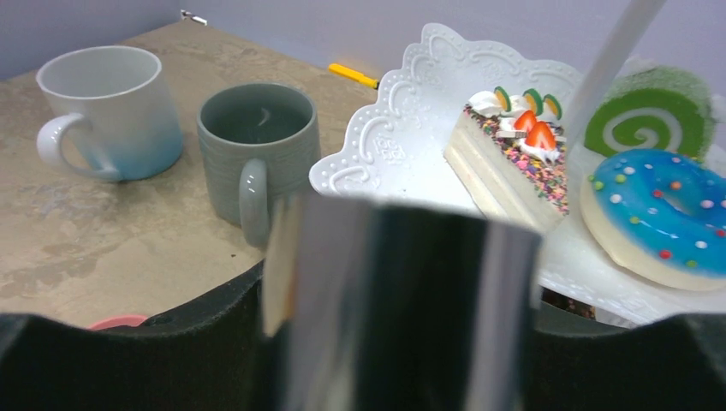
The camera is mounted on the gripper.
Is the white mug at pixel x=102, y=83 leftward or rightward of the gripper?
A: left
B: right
A
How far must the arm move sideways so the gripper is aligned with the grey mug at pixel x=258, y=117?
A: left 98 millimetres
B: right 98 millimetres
A
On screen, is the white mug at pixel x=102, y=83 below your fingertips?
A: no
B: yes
A
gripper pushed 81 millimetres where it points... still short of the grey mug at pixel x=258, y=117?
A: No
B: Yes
B
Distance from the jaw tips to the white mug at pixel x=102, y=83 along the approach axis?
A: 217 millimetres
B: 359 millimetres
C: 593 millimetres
A
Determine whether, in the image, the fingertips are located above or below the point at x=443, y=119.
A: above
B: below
B
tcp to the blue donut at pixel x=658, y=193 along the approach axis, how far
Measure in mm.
18 millimetres.
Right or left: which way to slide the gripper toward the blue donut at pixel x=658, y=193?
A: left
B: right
B
